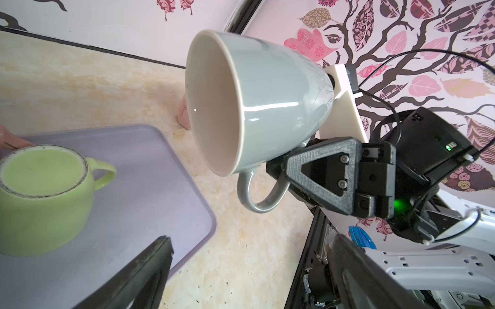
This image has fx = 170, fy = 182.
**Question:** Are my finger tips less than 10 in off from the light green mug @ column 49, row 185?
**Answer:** Yes

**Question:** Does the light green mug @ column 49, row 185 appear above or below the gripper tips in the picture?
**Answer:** Above

